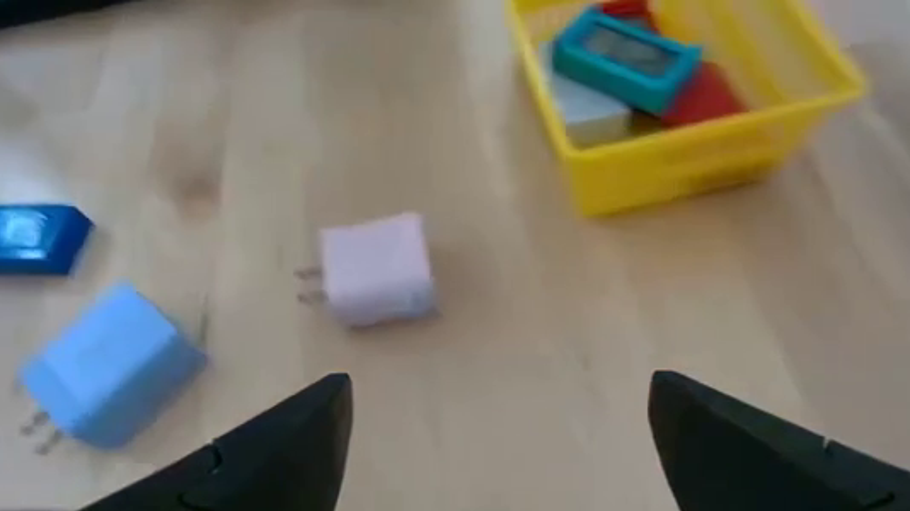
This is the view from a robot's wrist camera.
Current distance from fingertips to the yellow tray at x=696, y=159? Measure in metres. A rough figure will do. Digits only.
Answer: 0.16
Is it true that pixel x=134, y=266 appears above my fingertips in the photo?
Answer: yes
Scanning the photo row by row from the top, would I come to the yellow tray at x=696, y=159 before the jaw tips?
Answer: yes
